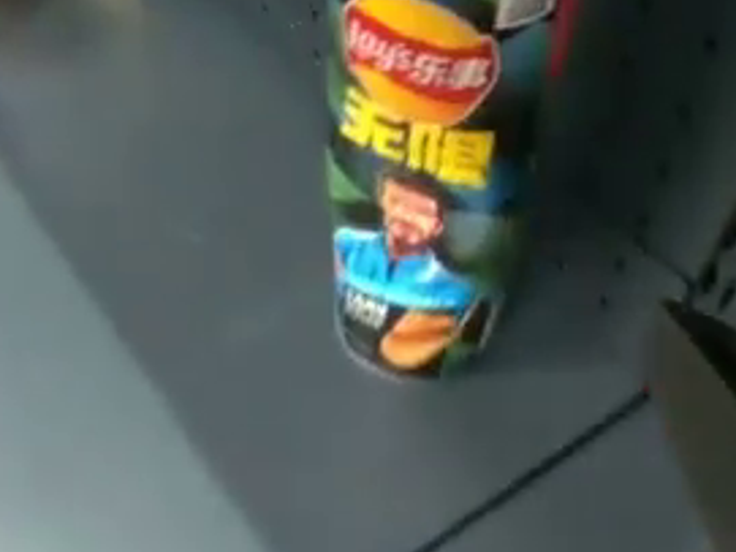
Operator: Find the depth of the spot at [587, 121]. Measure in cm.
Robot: I'd say 34.0 centimeters.
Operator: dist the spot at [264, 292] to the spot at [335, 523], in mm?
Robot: Straight line: 114 millimeters.
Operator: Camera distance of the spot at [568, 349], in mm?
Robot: It's roughly 405 millimeters from the lens.
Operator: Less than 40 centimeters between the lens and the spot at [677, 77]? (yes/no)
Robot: Yes
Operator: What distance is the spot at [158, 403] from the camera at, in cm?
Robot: Roughly 37.1 centimeters.
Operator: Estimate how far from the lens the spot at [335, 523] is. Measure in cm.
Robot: Close to 34.9 centimeters.
